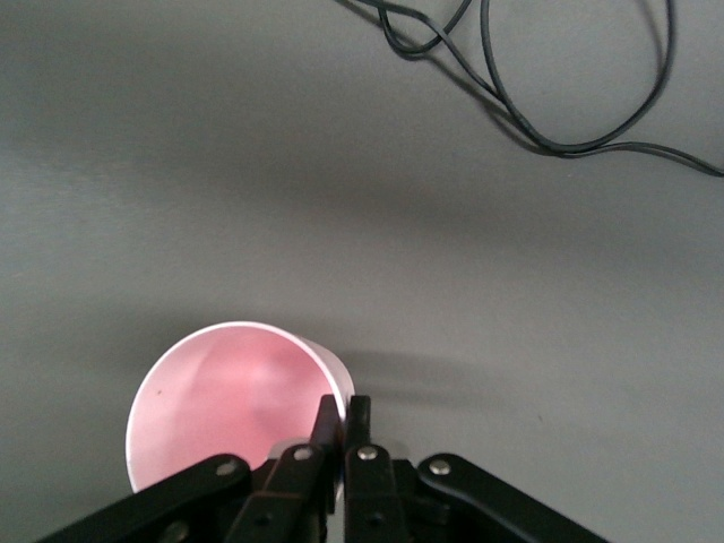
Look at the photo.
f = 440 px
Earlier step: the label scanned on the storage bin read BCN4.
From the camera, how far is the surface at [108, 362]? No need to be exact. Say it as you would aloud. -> Two hundred fifty-five millimetres
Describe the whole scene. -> A plain grey surface fills the view, with a looped dark cable lying across the top right. Near the bottom, a black gripper with visible metal screws meets the rim of a cup that is pink inside. The lighting is soft, with faint shadows on the surface.
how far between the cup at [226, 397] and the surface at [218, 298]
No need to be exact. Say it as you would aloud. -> Eighty-two millimetres
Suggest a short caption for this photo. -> Black gripper at a pink cup
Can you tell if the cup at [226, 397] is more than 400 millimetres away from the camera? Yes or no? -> No
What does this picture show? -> A black robotic gripper is at the rim of a cup with a pink interior on a plain grey surface, with a dark cable lying nearby.
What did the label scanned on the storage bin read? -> The storage bin's label read BCN4.
